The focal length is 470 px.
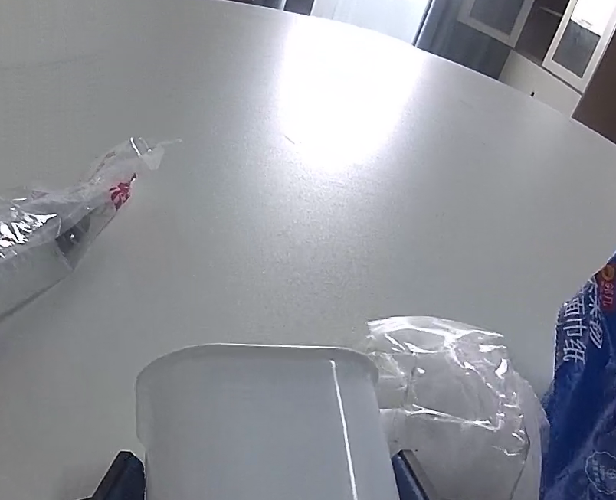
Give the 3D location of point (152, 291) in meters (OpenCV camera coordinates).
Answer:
(-0.064, 0.016, 0.187)

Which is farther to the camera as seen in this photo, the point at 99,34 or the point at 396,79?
the point at 396,79

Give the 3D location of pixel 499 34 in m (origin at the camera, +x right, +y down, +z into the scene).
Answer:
(1.236, -1.444, 2.660)

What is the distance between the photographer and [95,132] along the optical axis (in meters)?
0.28

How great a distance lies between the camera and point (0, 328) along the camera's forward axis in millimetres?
150

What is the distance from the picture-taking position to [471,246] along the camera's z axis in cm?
29.5

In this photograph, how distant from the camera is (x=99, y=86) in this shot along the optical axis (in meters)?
0.35

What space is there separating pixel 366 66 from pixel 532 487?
1.884 feet

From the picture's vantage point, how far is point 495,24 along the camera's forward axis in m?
2.65

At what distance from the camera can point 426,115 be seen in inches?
19.49

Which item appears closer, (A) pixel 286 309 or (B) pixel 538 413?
(B) pixel 538 413

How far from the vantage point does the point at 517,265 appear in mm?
298

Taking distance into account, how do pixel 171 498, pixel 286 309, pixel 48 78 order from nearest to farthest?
pixel 171 498
pixel 286 309
pixel 48 78

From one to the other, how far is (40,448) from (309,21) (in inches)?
32.34

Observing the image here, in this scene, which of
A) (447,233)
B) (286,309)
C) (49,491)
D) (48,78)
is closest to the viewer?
(49,491)

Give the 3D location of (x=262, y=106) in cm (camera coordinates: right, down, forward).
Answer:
(-3.5, -12.0, 37.8)

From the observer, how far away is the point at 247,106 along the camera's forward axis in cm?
37.3

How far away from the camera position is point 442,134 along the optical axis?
0.46 metres

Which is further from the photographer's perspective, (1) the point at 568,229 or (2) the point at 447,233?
(1) the point at 568,229

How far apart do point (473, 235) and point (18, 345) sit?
0.28 meters

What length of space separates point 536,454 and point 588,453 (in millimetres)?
34

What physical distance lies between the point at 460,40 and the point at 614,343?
3.16 meters

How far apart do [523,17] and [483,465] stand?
3.12 metres
